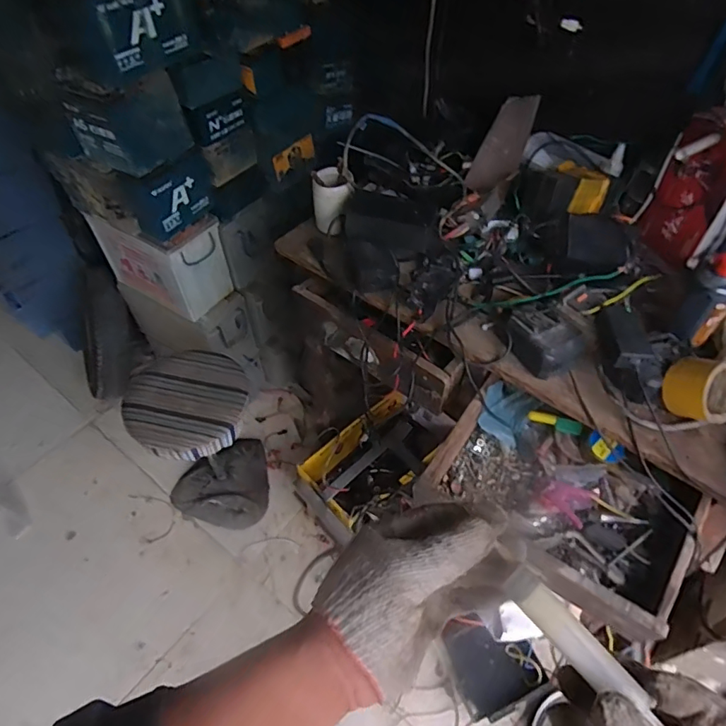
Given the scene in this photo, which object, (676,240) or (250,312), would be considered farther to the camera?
(250,312)

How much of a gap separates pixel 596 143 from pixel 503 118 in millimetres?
207

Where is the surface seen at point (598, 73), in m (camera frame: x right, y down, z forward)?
(0.474, -0.582, 1.023)

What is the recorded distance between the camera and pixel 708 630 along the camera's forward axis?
3.588 ft

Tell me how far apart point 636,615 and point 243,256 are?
115.4cm

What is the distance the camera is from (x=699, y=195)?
0.892m

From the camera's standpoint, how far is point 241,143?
47.12 inches

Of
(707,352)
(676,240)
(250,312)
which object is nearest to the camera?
(707,352)

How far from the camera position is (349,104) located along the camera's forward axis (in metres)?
1.369

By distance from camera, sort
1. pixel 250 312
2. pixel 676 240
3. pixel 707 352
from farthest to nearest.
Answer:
pixel 250 312 → pixel 676 240 → pixel 707 352

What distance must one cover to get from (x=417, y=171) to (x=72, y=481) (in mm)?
1346

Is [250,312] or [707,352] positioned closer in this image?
[707,352]

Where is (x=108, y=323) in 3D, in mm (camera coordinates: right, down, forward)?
(-783, -120, 1563)

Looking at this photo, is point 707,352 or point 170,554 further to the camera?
point 170,554

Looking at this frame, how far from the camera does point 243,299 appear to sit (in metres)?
1.443

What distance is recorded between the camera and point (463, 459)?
91.8 centimetres

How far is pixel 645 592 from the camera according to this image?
0.750 metres

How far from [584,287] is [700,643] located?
0.858 meters

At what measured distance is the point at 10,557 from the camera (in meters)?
1.485

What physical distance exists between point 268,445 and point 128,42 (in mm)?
1145

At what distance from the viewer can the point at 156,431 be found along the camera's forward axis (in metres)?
1.149

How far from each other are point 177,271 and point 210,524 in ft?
2.437

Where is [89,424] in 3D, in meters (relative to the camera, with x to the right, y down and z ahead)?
(-0.916, 0.207, 1.701)
